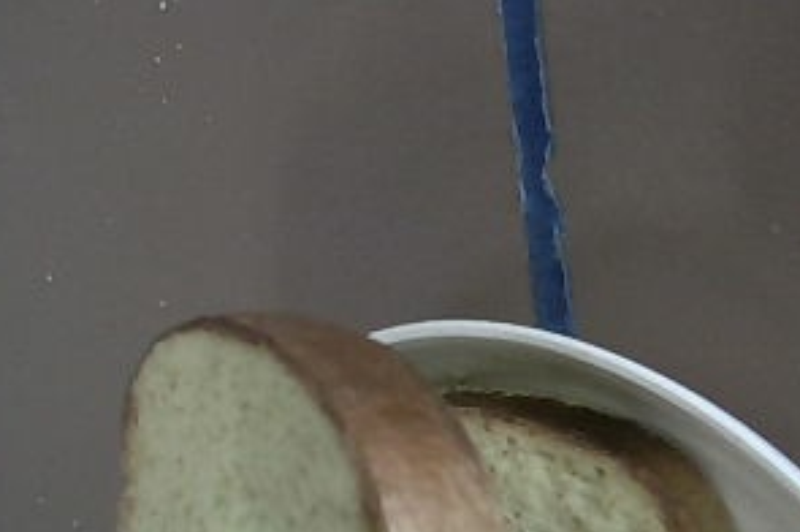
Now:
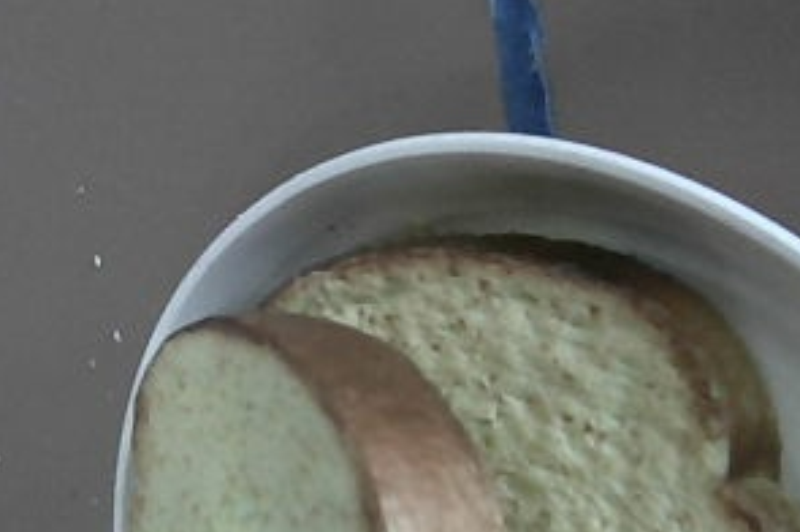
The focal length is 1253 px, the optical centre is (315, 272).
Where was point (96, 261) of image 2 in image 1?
hidden
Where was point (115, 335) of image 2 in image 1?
hidden
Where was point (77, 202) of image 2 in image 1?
[158, 313]
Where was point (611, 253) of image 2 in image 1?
[615, 421]
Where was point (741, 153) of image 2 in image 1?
[722, 345]
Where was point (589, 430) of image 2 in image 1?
out of view
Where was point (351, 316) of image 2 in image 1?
hidden
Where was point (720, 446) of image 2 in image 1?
out of view
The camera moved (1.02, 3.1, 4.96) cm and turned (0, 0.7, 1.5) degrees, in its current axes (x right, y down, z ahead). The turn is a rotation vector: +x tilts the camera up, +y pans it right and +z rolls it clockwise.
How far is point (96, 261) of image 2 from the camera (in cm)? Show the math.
In image 1: hidden, so can't triangulate
Depth by eye: about 31.5 cm
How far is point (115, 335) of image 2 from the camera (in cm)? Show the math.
In image 1: hidden, so can't triangulate
Depth by eye: about 31.4 cm
